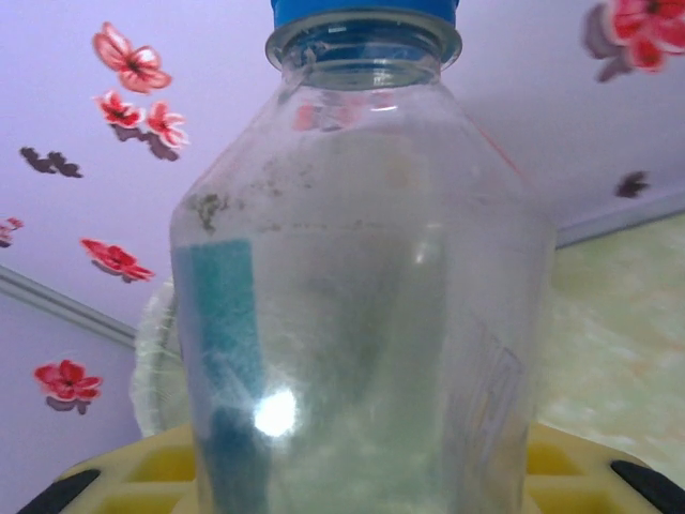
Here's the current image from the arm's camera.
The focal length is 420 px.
How far does the camera sit from the spot at (60, 78), in m?
Answer: 0.414 meters.
Under 0.24 meters from the camera, the spot at (655, 413)?
Answer: No.
Depth estimate for the spot at (612, 244), please. In m, please.
Answer: 0.460 meters.
How far into the scene is the spot at (97, 380), counting from the camera, in m?
Answer: 0.790 meters.
